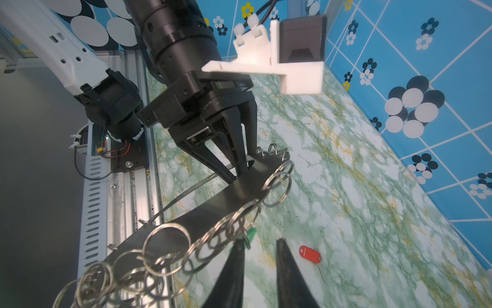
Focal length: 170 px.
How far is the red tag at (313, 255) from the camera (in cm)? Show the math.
Real size ≈ 5.0 cm
Endpoints: (299, 249), (321, 259)
Size in pixels = √((321 − 299)² + (259 − 249)²) = 24 px
Depth = focal length × real size ÷ size in pixels = 170 × 5.0 ÷ 24 = 35.4 cm
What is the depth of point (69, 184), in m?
0.348
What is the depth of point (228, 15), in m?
0.594
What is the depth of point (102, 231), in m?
0.323
